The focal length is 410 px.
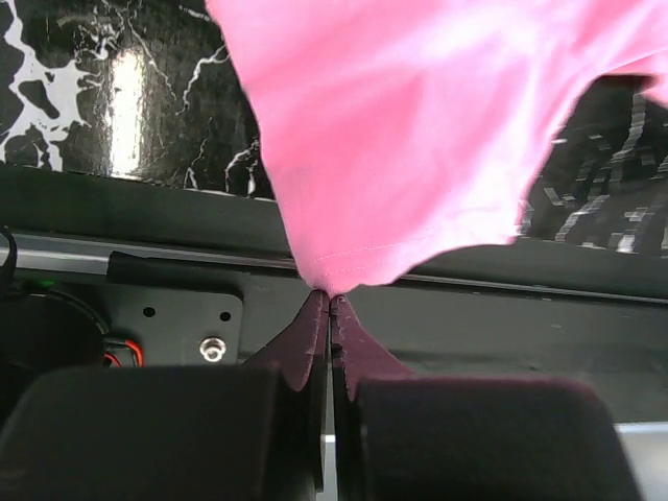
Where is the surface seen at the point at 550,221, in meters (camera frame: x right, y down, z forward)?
(0.145, -0.022, 0.272)

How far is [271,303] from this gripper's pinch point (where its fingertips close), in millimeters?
101

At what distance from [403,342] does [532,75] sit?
178 mm

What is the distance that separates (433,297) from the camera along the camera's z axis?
0.888 feet

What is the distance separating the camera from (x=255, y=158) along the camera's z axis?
211 mm

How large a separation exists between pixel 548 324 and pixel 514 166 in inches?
5.61

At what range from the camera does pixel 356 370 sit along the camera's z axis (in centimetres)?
8.2

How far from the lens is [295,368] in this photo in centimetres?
8.2

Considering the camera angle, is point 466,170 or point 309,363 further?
point 466,170

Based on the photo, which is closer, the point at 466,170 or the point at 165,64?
the point at 165,64

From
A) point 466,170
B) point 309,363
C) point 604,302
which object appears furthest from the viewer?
point 604,302

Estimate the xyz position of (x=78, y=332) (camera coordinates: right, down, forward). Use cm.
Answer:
(-12.2, 3.7, 19.1)

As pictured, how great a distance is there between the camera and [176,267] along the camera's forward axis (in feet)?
0.732

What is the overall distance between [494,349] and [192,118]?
25.3cm

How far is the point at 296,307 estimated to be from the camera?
248 mm

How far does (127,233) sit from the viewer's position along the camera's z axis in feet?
0.725

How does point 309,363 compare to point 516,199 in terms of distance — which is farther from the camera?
point 516,199

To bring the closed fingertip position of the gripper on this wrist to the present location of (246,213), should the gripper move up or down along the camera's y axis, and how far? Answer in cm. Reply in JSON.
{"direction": "up", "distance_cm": 4.2}

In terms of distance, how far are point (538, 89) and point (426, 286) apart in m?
0.131

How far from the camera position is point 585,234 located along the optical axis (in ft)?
0.932

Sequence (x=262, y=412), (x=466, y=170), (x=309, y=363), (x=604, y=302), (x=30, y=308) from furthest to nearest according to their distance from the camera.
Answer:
1. (x=604, y=302)
2. (x=466, y=170)
3. (x=30, y=308)
4. (x=309, y=363)
5. (x=262, y=412)

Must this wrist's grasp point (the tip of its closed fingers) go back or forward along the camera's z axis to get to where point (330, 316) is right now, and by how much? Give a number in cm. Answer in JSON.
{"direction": "back", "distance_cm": 2.7}

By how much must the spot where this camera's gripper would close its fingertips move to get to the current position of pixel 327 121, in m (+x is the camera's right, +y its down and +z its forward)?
(-0.002, -0.086, 0.055)

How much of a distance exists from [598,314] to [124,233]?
0.340 meters

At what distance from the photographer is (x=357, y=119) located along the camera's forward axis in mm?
206

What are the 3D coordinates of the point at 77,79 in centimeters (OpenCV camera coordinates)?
(-11.5, -7.8, 17.9)

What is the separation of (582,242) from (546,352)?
90mm
